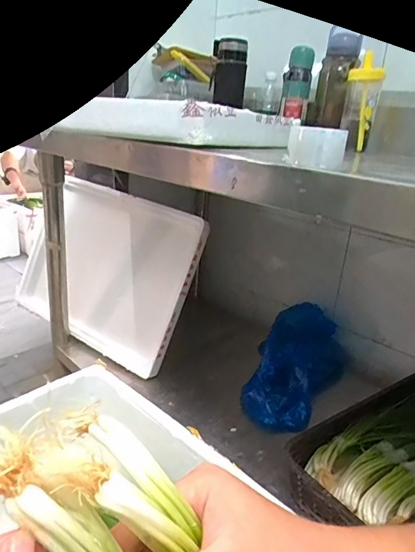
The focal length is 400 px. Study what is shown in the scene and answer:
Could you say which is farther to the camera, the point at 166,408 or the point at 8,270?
the point at 8,270

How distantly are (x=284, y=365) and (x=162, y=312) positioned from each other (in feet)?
1.141

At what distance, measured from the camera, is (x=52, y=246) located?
3.378 ft

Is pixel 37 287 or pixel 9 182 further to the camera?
pixel 9 182

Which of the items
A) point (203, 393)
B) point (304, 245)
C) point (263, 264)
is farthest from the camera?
point (263, 264)

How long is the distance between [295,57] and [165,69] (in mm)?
367

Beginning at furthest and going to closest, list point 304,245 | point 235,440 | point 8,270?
point 8,270 > point 304,245 > point 235,440

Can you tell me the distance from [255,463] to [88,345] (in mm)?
565

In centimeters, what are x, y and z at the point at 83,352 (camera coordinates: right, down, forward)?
(-34.9, 21.6, 112.5)

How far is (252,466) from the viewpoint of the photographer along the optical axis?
0.824 m

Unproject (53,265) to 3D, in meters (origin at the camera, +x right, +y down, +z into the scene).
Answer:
(-0.405, -0.028, 1.050)

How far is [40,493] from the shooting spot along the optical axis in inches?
6.74

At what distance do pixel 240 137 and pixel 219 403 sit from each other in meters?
0.654

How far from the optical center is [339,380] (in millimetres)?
1147

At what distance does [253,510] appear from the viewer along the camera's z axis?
8.64 inches

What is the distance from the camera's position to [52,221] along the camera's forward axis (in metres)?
1.014

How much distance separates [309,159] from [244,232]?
881 mm

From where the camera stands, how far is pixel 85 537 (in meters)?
0.179

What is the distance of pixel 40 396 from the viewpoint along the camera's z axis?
2.626 feet

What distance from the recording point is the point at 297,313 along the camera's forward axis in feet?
3.723

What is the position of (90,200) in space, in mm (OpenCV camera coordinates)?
(-340, -221, 1167)

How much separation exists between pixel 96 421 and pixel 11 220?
225.7cm

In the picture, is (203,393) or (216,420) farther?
(203,393)
